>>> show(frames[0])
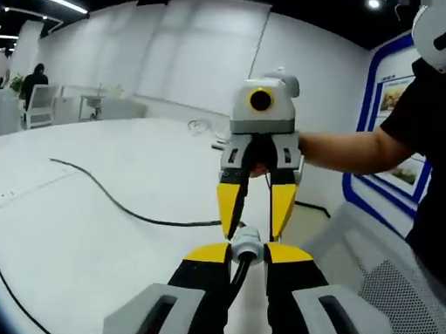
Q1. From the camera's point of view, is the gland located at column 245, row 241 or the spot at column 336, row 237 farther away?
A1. spot at column 336, row 237

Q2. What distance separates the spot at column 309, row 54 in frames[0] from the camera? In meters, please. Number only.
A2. 1.90

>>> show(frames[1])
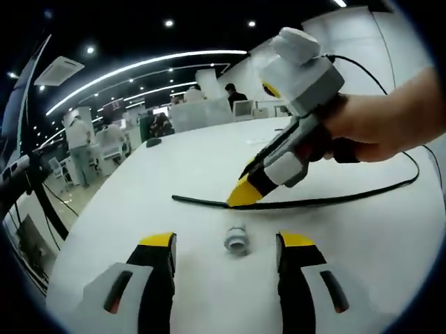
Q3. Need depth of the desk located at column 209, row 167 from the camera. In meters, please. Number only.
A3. 0.32

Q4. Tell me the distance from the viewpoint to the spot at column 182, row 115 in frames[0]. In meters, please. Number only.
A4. 2.53

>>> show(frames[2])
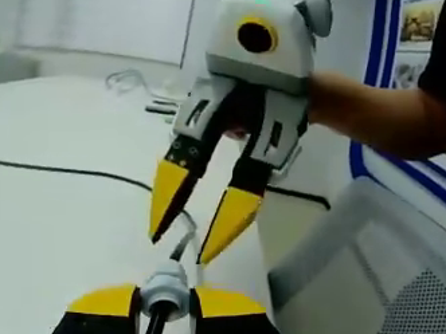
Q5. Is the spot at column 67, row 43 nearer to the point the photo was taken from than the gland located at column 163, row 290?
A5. no

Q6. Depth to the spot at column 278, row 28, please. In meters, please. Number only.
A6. 0.16

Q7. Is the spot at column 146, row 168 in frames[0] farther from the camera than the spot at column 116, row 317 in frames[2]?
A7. yes

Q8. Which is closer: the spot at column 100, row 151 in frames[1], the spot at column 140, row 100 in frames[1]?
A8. spot at column 100, row 151 in frames[1]

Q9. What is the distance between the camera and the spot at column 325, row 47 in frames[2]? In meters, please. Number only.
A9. 2.19

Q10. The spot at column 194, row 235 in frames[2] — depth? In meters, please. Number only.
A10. 0.38

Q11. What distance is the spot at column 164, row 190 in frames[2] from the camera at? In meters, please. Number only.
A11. 0.17

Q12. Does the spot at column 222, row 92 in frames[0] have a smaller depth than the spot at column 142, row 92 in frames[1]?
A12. yes

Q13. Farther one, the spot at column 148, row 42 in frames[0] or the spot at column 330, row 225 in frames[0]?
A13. spot at column 148, row 42 in frames[0]

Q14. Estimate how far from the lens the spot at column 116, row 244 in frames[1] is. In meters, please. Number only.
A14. 0.13

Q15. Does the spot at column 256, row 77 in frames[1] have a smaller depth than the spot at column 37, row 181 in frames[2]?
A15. no

